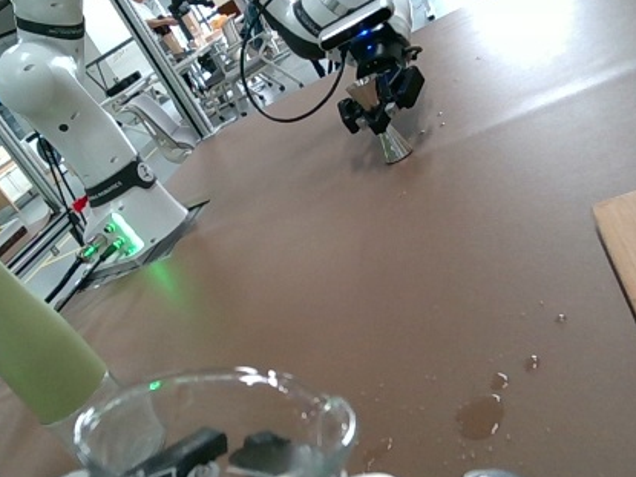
In the real scene, the surface at 403,367 and the surface at 557,66 are separated by 559mm, point to point.
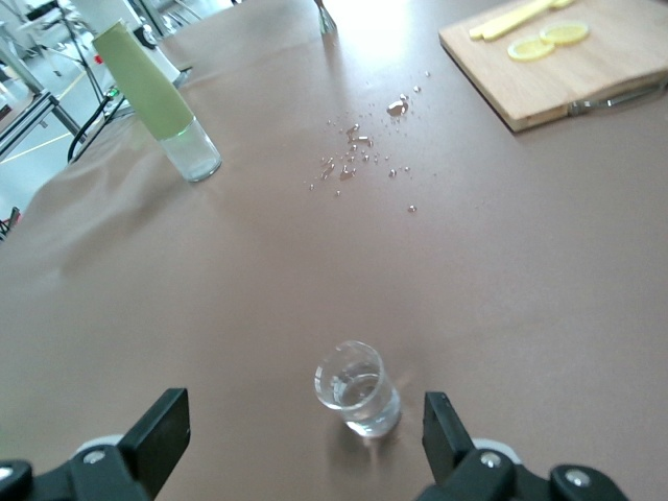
In the real scene, the bottle seen at 157,100 and the surface at 174,161 are separated by 100mm, point to point.
